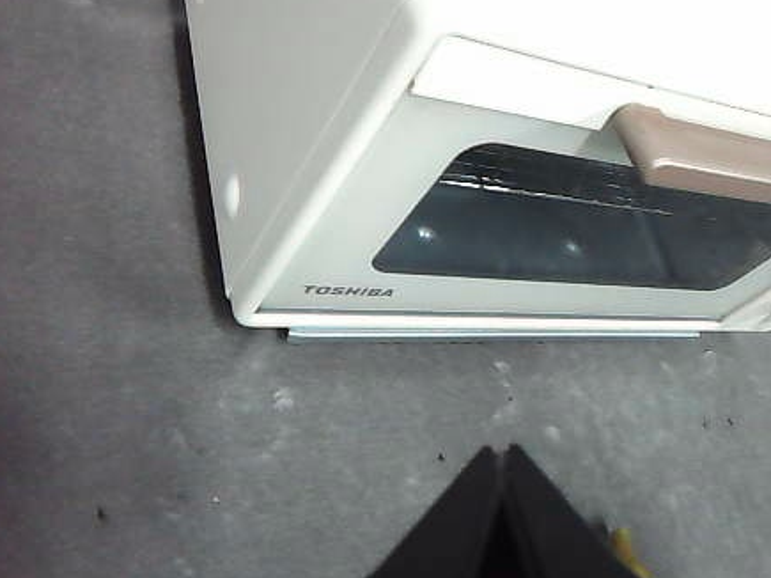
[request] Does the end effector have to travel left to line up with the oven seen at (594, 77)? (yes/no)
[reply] No
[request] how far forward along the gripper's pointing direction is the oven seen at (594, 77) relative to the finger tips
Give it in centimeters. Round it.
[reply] 15
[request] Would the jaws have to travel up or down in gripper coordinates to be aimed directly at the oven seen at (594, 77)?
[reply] up
